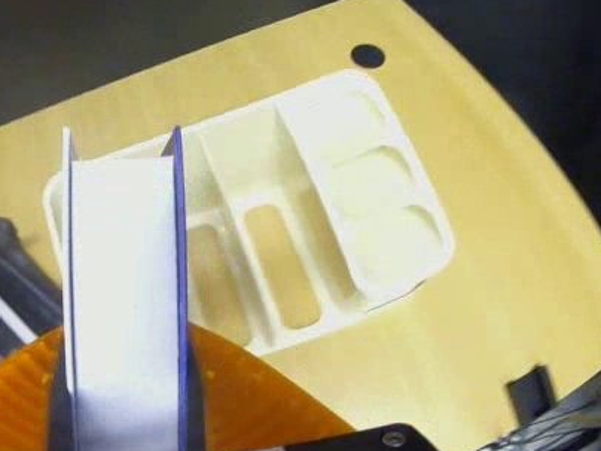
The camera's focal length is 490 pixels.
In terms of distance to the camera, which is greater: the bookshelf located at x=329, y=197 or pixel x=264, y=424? the bookshelf located at x=329, y=197
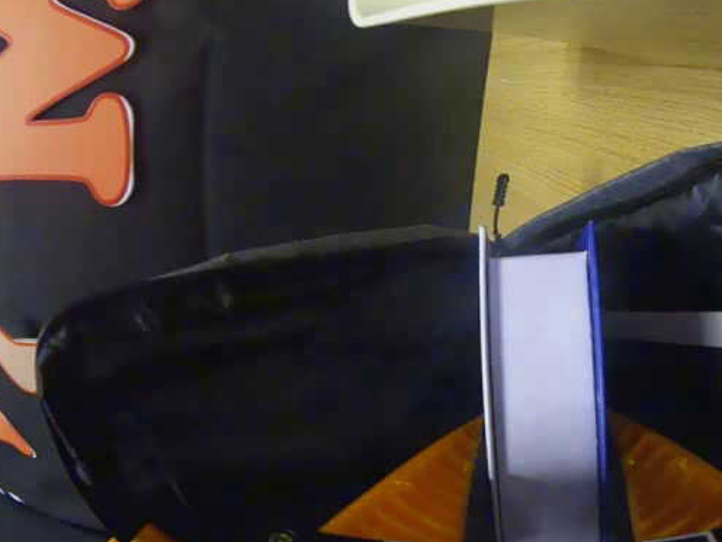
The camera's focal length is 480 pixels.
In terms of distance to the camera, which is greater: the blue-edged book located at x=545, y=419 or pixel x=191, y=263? pixel x=191, y=263
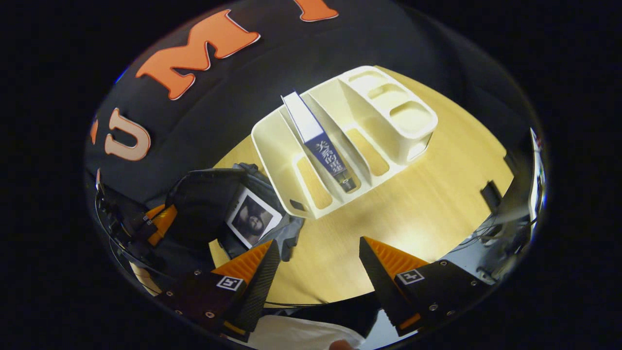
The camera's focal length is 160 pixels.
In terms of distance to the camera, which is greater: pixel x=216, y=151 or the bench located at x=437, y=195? pixel x=216, y=151
